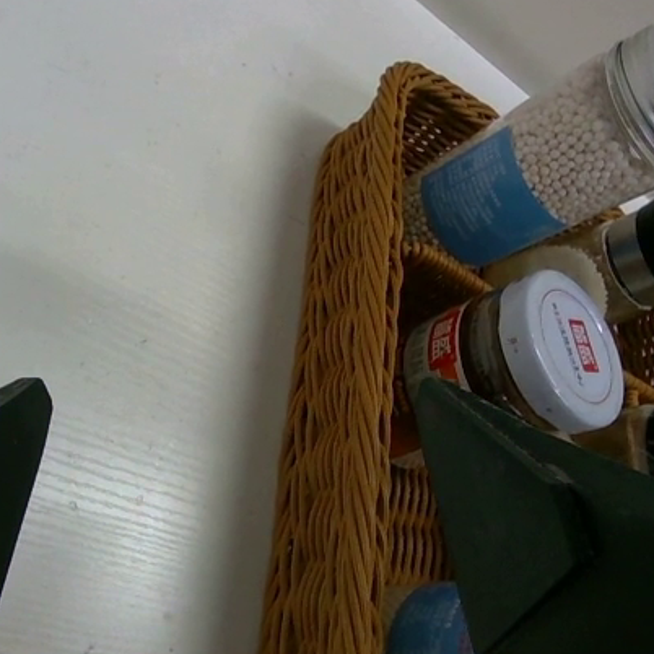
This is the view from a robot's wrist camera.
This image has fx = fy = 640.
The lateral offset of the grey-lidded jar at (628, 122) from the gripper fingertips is 145 millimeters right.
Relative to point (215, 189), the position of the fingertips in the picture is lower.
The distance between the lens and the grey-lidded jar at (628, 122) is 232 millimeters.
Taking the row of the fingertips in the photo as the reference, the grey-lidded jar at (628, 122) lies above it.
